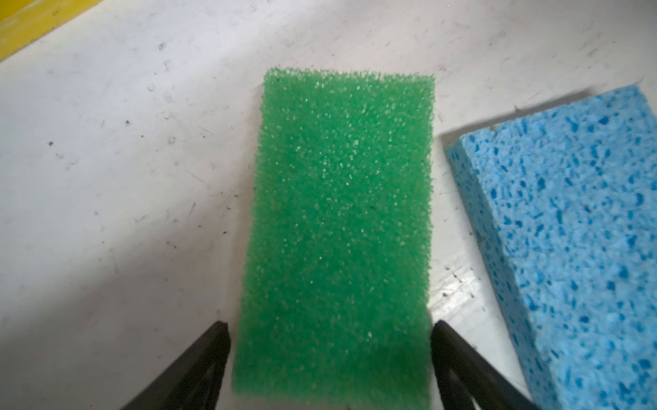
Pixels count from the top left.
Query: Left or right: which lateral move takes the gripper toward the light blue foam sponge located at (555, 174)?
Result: right
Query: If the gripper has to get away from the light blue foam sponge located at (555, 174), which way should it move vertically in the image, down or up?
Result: down
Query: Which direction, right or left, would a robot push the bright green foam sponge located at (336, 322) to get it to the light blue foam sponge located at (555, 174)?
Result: right
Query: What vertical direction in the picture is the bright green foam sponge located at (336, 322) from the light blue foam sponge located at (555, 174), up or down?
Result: down
